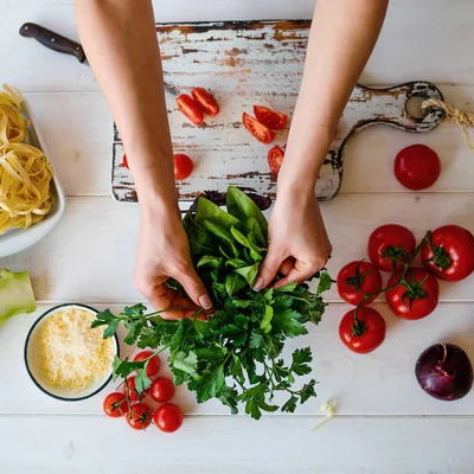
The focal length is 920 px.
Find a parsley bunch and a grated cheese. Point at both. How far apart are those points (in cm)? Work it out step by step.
Parsley bunch: pixel (235, 320), depth: about 88.1 cm
Grated cheese: pixel (74, 350), depth: about 103.2 cm
Offset in the image plane: about 19.3 cm
Depth offset = 103.2 - 88.1 = 15.1 cm
Total distance = sqrt(offset in the image plane^2 + depth offset^2) = sqrt(19.3^2 + 15.1^2) = 24.5 cm
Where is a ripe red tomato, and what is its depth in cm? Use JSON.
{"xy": [450, 252], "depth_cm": 101.8}
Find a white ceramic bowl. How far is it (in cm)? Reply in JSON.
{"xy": [36, 362], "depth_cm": 103.6}
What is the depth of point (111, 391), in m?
1.05
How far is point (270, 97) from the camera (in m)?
1.06
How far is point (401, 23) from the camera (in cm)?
108.5
